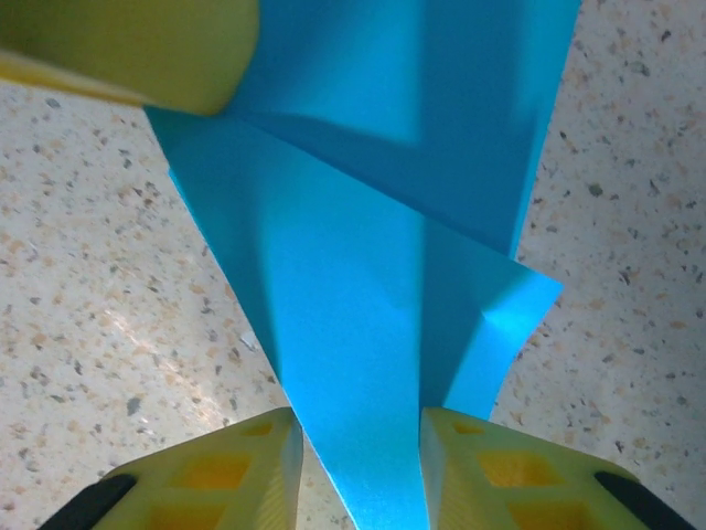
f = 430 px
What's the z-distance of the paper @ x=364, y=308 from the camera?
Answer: 9.8 cm
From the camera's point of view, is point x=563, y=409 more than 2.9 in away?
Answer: yes
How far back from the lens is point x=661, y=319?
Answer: 11.2 cm
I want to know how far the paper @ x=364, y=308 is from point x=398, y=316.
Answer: 0.8 cm
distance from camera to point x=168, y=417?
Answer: 11.5 cm
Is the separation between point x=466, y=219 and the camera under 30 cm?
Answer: yes
